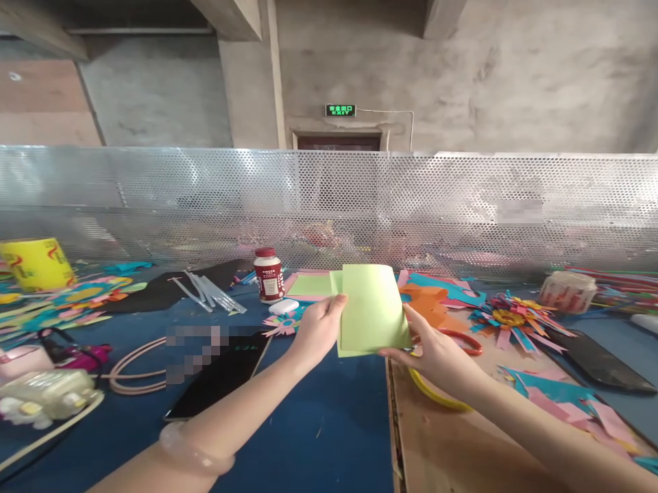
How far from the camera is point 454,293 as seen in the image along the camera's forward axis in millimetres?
531

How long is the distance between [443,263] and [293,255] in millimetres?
539

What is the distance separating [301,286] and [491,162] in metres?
0.70

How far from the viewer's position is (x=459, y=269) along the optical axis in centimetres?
68.1

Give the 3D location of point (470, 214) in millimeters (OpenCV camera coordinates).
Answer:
(426, -128, 591)

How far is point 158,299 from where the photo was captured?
1.956 ft

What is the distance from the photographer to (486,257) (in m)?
0.65

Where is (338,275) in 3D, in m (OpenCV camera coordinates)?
(0.015, 0.055, 0.308)

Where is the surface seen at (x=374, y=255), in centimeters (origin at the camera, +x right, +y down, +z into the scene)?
(15.7, 3.8, 71.1)

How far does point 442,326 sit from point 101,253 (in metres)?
1.33

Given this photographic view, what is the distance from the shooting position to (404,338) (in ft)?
0.94

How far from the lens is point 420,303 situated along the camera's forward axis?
1.541 feet

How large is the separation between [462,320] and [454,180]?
49.0 cm

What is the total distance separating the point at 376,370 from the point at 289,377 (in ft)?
0.46

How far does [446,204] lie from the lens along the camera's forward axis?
596 millimetres

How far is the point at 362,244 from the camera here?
713 mm

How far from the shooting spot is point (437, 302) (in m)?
0.48

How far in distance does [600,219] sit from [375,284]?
31.12 inches
